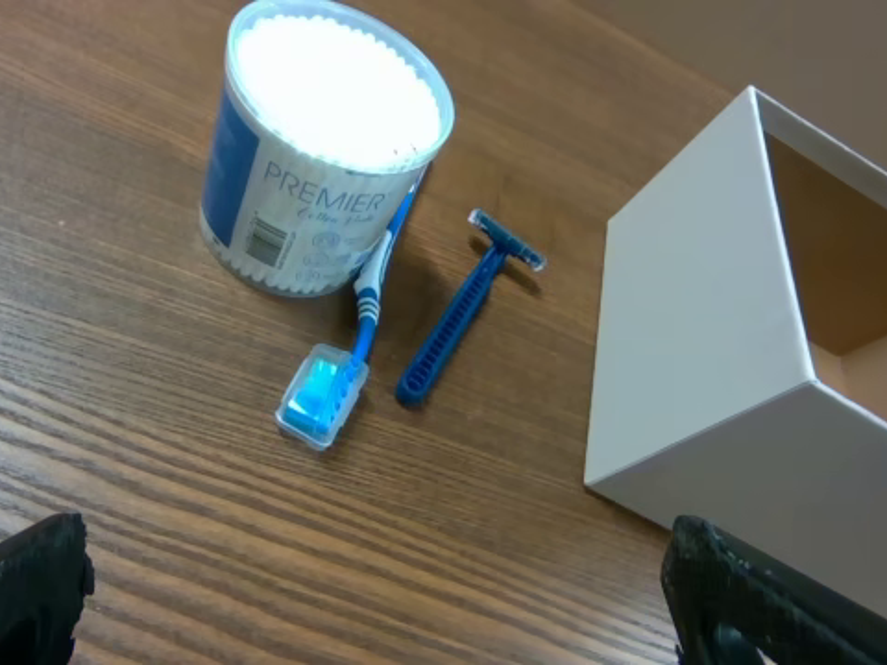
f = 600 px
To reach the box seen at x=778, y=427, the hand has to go right.
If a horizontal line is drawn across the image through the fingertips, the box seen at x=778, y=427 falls above it.
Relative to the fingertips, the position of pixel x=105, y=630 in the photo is lower.
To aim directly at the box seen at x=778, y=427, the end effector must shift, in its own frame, down.
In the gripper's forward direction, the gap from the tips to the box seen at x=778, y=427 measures 8.6 cm.
